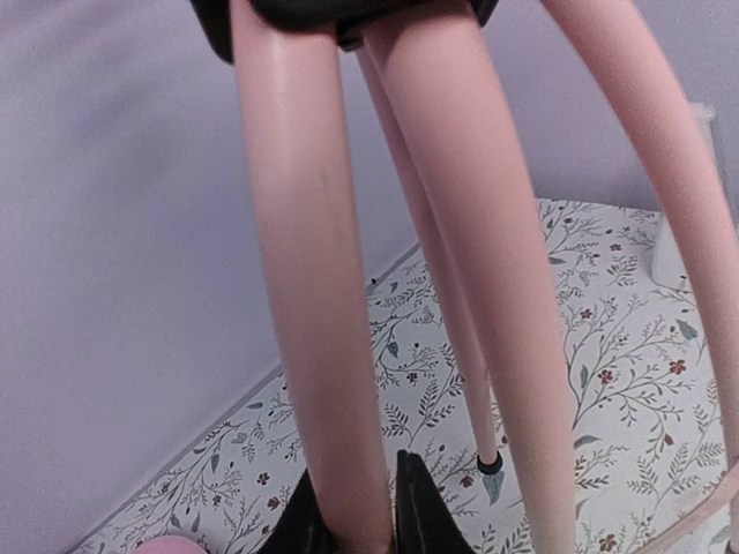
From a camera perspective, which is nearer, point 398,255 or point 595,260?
point 595,260

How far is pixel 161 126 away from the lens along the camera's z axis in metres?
0.433

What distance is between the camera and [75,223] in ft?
1.283

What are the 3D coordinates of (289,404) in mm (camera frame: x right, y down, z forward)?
(-101, 174, 493)

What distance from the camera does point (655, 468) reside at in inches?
9.17

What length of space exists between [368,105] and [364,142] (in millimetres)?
63

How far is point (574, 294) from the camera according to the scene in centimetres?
42.7

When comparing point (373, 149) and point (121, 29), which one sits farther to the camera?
point (373, 149)

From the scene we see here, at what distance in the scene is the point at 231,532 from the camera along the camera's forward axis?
35.3 centimetres

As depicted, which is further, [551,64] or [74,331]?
[551,64]

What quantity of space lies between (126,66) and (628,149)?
70.5cm

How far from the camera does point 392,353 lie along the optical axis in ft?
1.614

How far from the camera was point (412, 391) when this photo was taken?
42.5cm

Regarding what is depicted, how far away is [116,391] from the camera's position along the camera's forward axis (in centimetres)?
44.8

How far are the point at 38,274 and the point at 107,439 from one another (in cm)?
24.9

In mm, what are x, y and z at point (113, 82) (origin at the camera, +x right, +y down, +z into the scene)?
(-314, -236, 383)

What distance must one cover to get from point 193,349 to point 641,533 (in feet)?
1.809

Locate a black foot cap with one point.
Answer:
(487,468)
